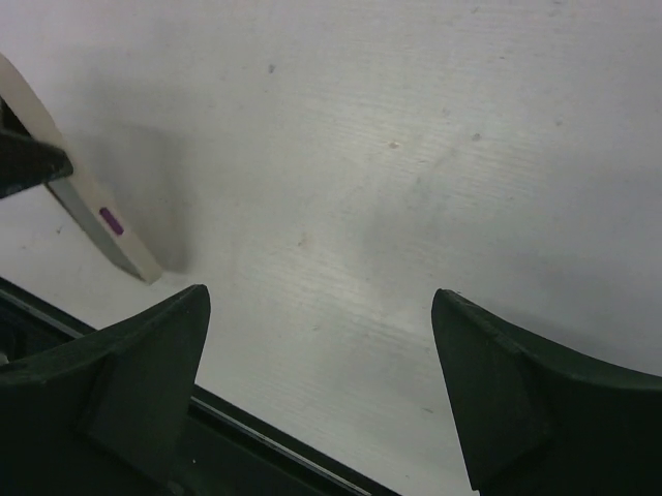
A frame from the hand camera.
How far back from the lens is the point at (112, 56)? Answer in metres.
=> Approximately 0.303 m
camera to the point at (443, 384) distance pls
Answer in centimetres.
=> Approximately 22.3 cm
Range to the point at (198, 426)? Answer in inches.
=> Approximately 11.4 in
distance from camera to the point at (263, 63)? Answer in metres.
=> Approximately 0.254 m
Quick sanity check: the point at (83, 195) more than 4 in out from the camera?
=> Yes
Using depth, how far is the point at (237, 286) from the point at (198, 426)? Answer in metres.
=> Approximately 0.109 m
